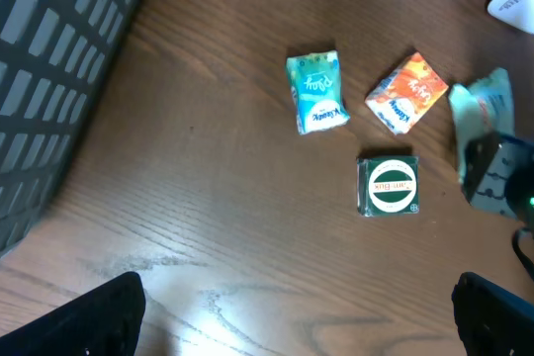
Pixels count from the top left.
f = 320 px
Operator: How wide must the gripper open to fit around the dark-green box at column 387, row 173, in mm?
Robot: 65 mm
